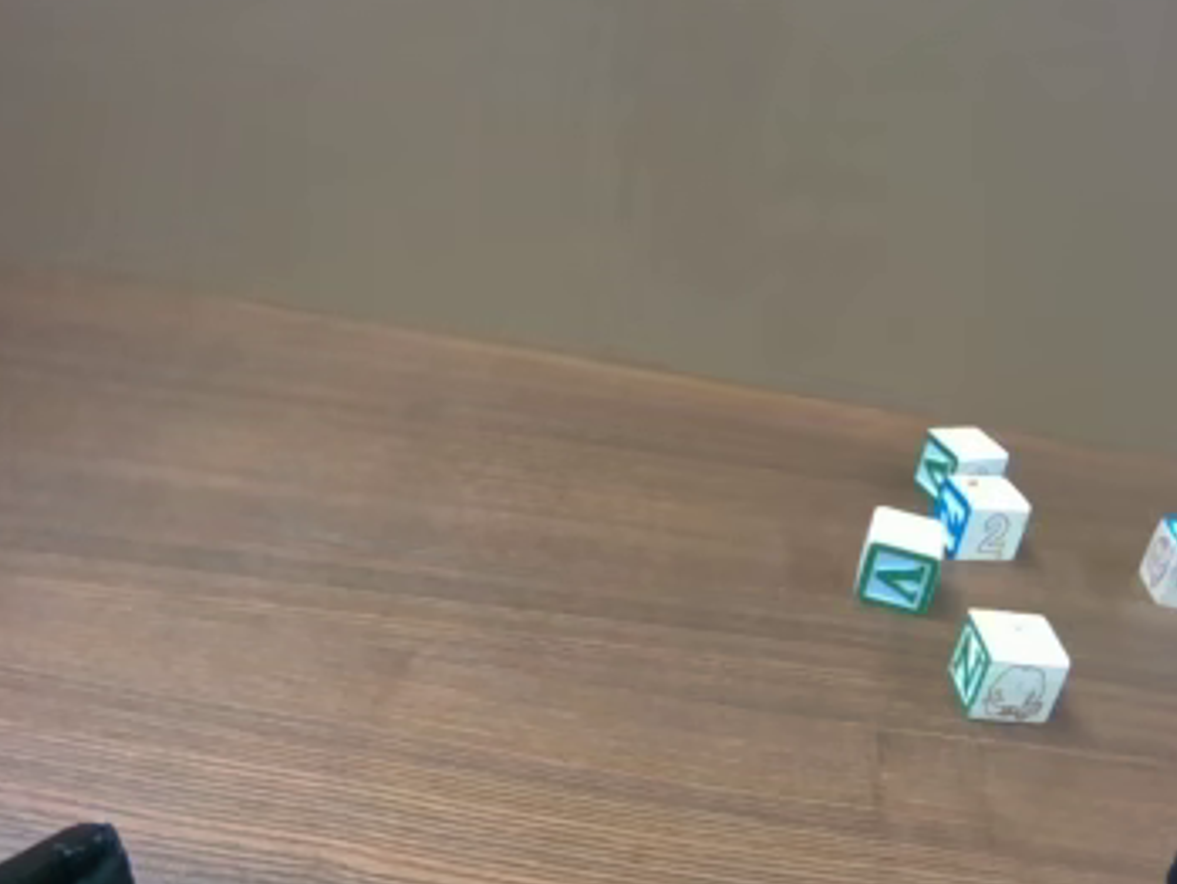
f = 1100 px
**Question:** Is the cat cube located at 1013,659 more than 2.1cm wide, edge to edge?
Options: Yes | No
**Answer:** Yes

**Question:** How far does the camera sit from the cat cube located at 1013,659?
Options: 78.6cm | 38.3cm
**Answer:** 38.3cm

